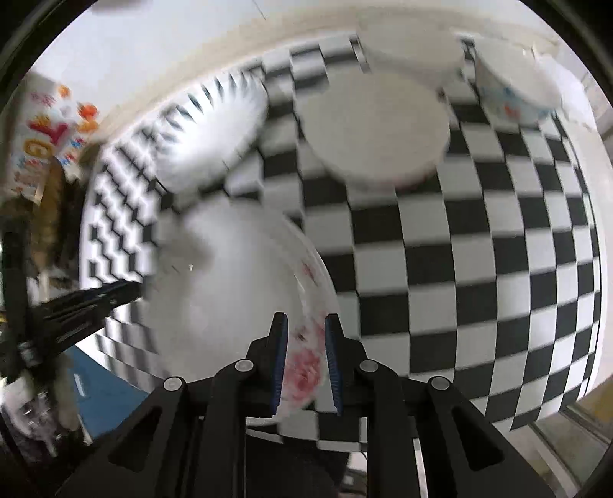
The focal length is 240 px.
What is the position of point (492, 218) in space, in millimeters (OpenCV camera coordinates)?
(167, -36, 158)

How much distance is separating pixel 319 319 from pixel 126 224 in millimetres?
348

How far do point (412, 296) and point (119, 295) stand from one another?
27.2 centimetres

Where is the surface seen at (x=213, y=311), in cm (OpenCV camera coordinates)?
(-8.7, 5.0, 21.1)

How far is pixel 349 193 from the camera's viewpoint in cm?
20.0

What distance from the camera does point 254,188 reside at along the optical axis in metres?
0.229

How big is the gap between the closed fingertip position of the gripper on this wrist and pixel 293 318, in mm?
55

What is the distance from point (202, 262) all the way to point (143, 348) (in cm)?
20.1

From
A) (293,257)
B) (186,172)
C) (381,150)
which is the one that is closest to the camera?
(381,150)

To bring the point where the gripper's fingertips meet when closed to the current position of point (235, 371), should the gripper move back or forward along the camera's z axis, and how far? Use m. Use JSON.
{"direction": "back", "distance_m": 0.057}

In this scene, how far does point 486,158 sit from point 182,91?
463 millimetres

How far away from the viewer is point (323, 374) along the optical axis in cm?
15.9

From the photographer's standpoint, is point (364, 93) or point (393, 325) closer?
point (364, 93)

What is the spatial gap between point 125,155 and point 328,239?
43.9cm

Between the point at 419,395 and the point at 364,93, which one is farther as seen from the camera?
the point at 364,93

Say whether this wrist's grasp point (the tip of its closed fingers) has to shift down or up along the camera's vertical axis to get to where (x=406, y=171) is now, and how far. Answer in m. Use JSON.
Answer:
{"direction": "up", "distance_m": 0.093}

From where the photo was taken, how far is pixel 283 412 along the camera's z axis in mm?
164

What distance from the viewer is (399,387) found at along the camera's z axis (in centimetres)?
6.3

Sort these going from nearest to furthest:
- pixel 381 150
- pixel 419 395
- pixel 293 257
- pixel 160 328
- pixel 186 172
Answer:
pixel 419 395, pixel 381 150, pixel 293 257, pixel 160 328, pixel 186 172

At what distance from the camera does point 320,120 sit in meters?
0.154

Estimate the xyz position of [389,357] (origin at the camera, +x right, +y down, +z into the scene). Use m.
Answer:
(0.071, 0.083, 0.177)

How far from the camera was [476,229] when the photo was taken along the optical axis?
0.534 feet

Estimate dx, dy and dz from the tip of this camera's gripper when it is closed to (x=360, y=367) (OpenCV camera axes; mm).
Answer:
(18, 1, -55)

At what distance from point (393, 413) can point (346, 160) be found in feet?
0.474

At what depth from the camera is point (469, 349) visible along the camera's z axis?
0.156 metres

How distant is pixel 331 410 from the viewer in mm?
187

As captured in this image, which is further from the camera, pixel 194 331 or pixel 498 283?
pixel 194 331
